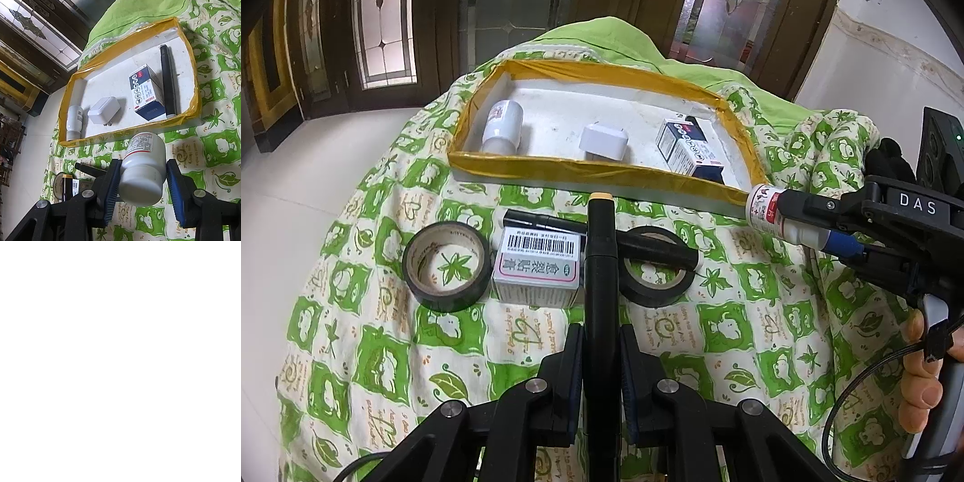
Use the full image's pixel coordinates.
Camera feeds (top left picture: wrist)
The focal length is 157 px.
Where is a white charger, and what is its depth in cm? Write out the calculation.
Location: (105, 114)
Opposite edges: (96, 124), (112, 96)
Span in the image = sqrt((112 - 96)^2 + (124 - 96)^2) = 32 px
Actual span ≈ 5.5 cm
Depth = focal length * actual span / span in the image = 157 * 5.5 / 32 = 27.0 cm
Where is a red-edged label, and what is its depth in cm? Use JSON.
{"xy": [142, 143], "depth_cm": 12.1}
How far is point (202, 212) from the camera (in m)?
0.062
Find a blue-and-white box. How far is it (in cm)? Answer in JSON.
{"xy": [147, 93], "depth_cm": 20.4}
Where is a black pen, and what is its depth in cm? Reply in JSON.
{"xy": [167, 83], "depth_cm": 22.3}
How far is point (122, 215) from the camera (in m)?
0.188
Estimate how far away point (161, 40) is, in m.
0.269
